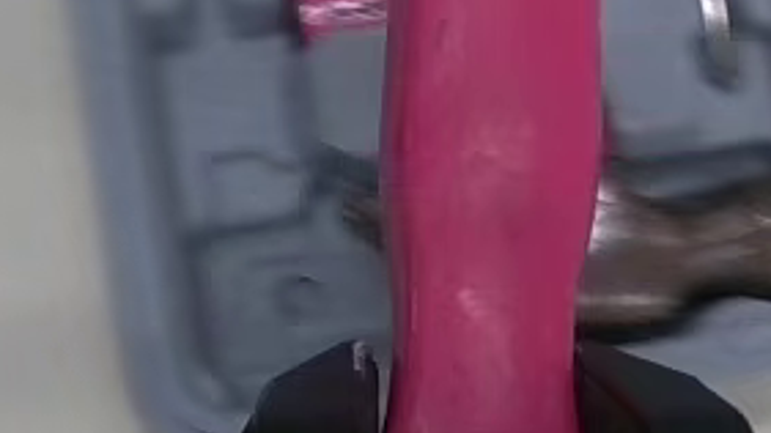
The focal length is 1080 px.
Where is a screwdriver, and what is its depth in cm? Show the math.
Location: (484, 36)
Edges: (390, 282), (577, 282)
Apparent size = 577 − 390 = 187 px
Real size ≈ 1.7 cm
Depth = focal length × real size ÷ apparent size = 1080 × 1.7 ÷ 187 = 9.8 cm
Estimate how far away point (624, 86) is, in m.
0.166
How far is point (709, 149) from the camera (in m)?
0.170
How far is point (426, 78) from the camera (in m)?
0.099
